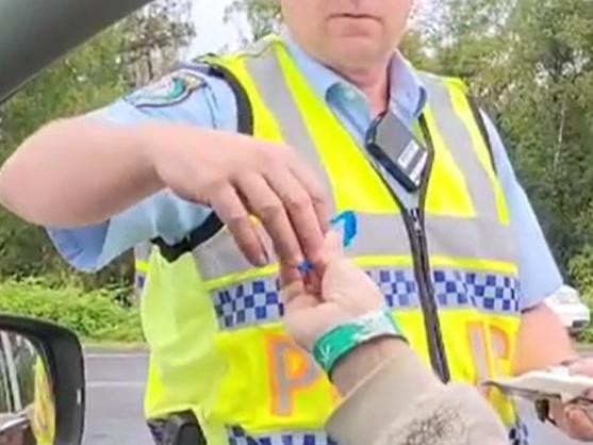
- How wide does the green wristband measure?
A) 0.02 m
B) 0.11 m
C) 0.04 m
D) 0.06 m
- A
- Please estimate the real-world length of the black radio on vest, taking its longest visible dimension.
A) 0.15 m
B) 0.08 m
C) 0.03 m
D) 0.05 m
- B
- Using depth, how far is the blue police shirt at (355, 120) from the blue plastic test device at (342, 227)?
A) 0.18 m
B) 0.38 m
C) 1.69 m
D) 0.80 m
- B
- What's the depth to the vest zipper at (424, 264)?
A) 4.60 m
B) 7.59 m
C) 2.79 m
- C
